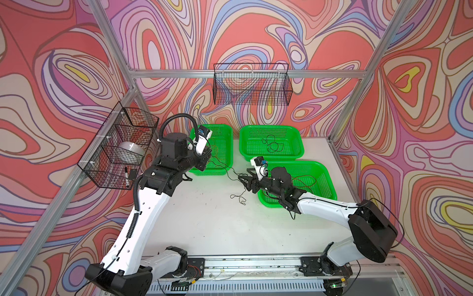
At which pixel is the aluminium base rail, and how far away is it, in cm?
(284, 275), 73.1 cm
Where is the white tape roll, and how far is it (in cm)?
(127, 150), 70.6 cm
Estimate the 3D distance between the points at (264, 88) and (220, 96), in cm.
25.7
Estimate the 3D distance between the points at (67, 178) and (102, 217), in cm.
23.2
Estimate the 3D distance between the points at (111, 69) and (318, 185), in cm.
116.6
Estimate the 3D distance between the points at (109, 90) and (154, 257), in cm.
71.3
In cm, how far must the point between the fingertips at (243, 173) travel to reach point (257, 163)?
12.2
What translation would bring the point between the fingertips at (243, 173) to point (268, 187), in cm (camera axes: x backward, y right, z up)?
9.7, 9.8, -4.5
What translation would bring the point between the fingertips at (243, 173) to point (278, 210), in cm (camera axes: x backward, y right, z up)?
-10.4, 18.2, -19.8
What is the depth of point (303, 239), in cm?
82.7
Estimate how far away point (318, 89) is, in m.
1.03
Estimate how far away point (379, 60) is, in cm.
87.3
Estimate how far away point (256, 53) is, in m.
0.89
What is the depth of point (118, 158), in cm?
73.9
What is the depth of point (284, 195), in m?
0.65
